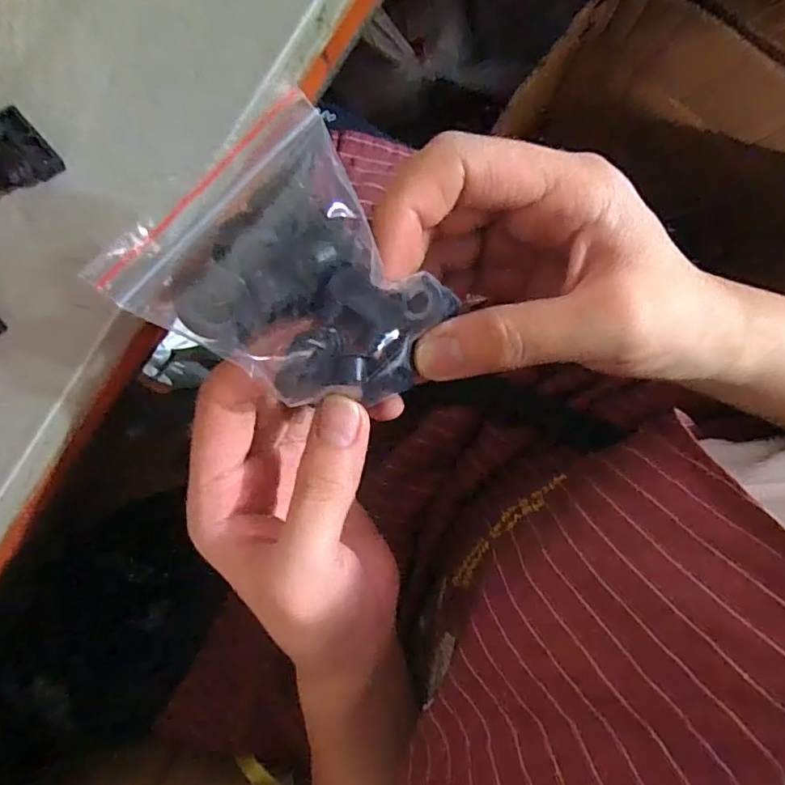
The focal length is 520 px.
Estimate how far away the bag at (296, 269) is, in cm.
16.8
